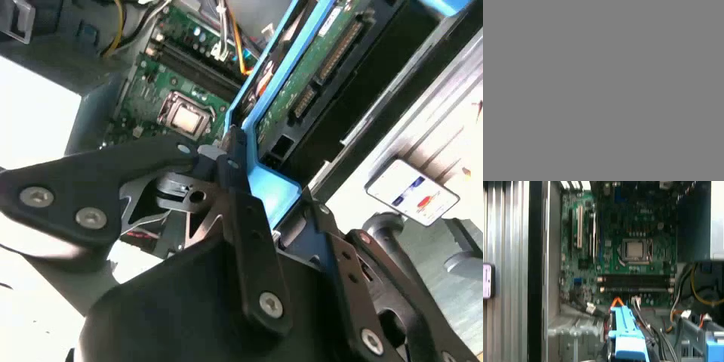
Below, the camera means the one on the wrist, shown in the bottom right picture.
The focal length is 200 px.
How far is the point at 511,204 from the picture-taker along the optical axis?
466 millimetres

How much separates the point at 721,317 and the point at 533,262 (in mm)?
391

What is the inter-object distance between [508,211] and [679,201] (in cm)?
38.2

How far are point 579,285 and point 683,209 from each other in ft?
0.883

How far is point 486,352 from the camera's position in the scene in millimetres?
470

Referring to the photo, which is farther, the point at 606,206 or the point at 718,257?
the point at 606,206

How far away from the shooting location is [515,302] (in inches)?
18.36

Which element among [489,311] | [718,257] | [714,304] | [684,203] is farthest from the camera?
[489,311]

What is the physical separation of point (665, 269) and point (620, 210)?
163 millimetres

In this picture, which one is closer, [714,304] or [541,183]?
[541,183]

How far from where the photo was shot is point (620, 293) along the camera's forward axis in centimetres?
43.4

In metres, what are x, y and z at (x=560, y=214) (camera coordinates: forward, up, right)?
(0.444, 0.123, -0.093)

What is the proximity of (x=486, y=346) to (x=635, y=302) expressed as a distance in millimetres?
355

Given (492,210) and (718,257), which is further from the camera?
(492,210)

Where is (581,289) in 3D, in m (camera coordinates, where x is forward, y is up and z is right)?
(0.442, -0.039, -0.048)

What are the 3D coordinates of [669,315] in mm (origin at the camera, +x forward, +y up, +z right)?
(437, -96, 147)

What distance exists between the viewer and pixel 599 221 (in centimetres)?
44.5

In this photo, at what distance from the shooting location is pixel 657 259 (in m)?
0.437

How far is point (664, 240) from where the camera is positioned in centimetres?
43.6

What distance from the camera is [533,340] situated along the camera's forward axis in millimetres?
291

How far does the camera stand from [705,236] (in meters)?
0.308

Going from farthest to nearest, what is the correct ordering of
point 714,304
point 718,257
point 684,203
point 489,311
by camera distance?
point 489,311
point 714,304
point 684,203
point 718,257

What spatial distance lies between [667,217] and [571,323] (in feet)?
0.992
